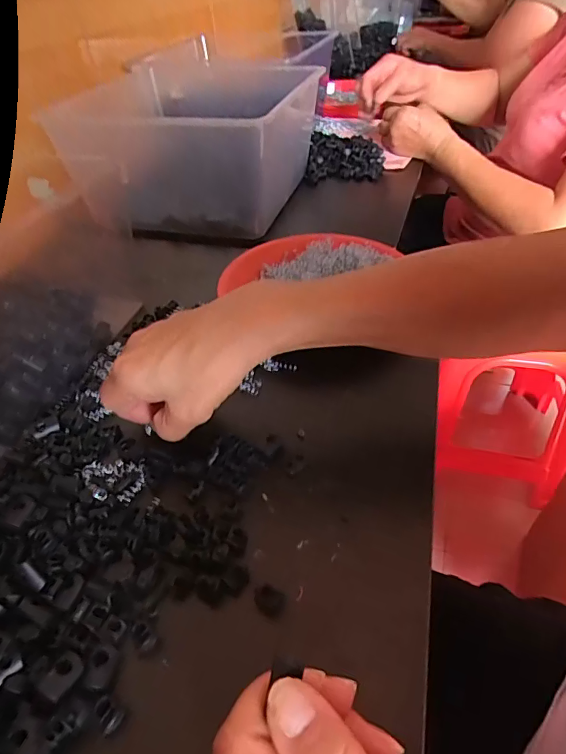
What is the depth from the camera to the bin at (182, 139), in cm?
65.9
